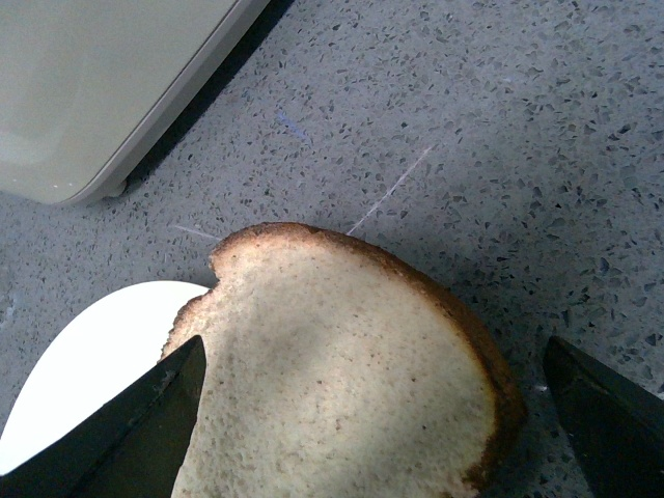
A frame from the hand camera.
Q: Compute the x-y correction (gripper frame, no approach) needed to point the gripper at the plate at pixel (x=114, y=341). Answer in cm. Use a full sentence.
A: Aligning the claw with the plate at pixel (x=114, y=341) in the tool frame takes 10.0 cm to the left and 4.9 cm down.
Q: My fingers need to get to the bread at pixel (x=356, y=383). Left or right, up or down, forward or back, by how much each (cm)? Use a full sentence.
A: The gripper-frame move from the fingertips to the bread at pixel (x=356, y=383) is 0.2 cm to the left, 0.3 cm down and 0.9 cm back.
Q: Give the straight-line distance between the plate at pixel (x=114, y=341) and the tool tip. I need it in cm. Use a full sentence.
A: The distance separating the plate at pixel (x=114, y=341) from the fingertips is 12.4 cm.
